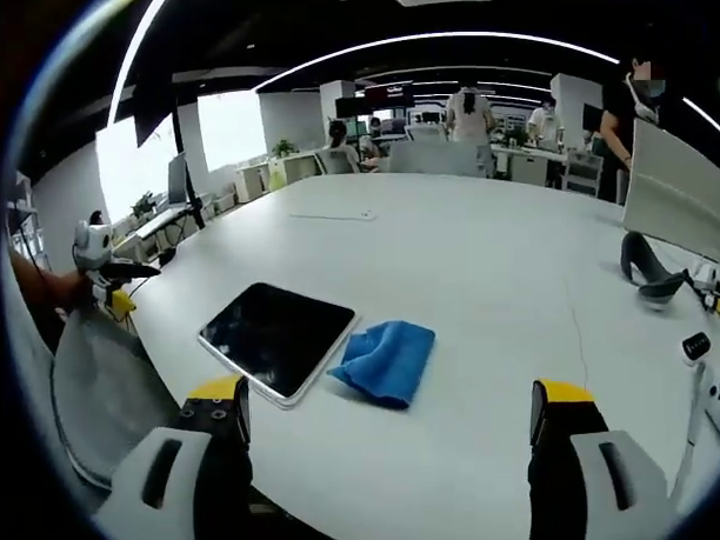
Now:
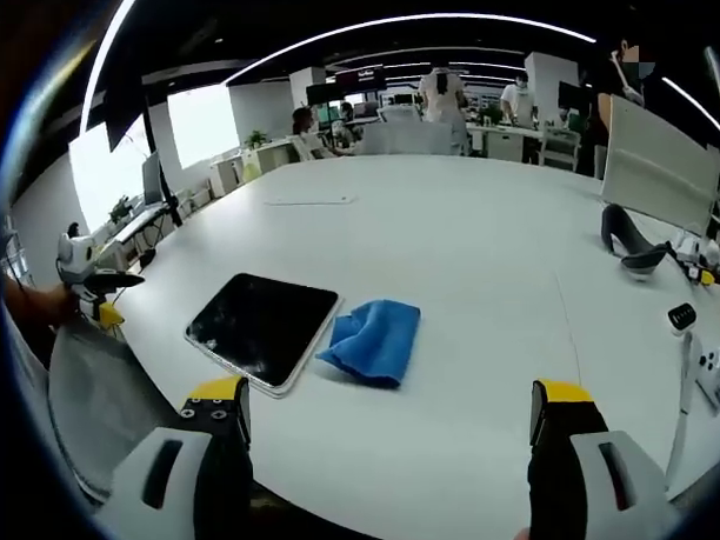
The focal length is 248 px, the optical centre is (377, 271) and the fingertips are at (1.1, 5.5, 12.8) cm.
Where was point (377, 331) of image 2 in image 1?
[390, 352]
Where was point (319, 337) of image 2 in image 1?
[332, 352]
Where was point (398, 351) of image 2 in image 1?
[409, 373]
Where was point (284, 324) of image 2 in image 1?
[298, 336]
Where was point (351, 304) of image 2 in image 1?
[367, 322]
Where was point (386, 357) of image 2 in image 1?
[396, 378]
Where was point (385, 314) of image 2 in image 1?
[399, 335]
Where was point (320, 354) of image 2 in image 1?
[332, 370]
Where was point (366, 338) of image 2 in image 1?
[378, 358]
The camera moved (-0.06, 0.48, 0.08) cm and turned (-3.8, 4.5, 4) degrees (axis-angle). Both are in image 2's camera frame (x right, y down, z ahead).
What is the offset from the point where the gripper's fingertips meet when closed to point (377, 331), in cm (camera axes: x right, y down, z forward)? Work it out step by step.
Same point in image 1: (390, 352)
Lens distortion: small
With the camera's turn undone = (390, 352) rotated by (3.8, -4.5, -4) degrees = (375, 334)
Parallax in y = 334 - 331 = 3 px, too small to triangulate
Depth by eye ≈ 25.2 cm
Right of the camera = (x - centre x) * depth / focal length = (377 - 377) * 25.2 / 248 = 0.0 cm
Down from the camera = (y - centre y) * depth / focal length = (331 - 271) * 25.2 / 248 = 6.1 cm
From the fingertips = (right, down, depth) - fingertips = (0.0, 6.1, 25.2) - (1.1, 5.5, 12.8) = (-1.1, 0.6, 12.4) cm
Between the fingers? no
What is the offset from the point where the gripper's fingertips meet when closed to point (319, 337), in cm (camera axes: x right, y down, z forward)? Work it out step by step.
Same point in image 1: (332, 352)
Lens distortion: small
With the camera's turn undone = (332, 352) rotated by (3.8, -4.5, -4) degrees = (318, 339)
Parallax in y = 339 - 337 = 2 px, too small to triangulate
Depth by eye ≈ 28.1 cm
Right of the camera ≈ -6.9 cm
Down from the camera ≈ 7.7 cm
From the fingertips = (right, down, depth) - fingertips = (-6.9, 7.7, 28.1) - (1.1, 5.5, 12.8) = (-8.0, 2.2, 15.3) cm
Between the fingers? no
